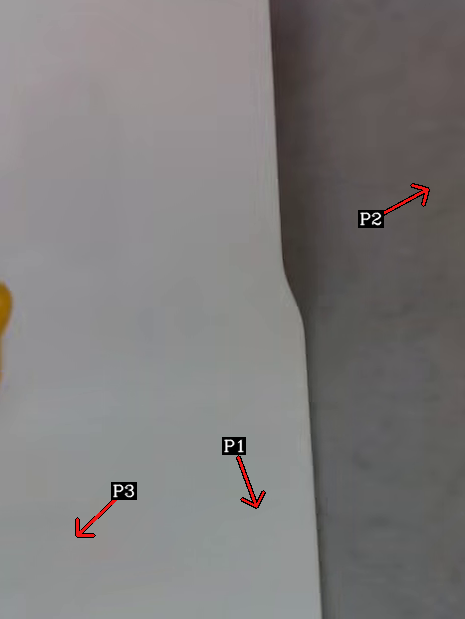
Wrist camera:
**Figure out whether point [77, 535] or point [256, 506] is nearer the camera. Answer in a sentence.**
Of point [77, 535] and point [256, 506], the one nearer the lens is point [77, 535].

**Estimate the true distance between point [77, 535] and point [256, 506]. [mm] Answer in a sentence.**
Point [77, 535] and point [256, 506] sit about 133 mm from each other.

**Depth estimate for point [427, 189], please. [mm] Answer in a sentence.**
The z-distance from the camera to point [427, 189] is 432 mm.

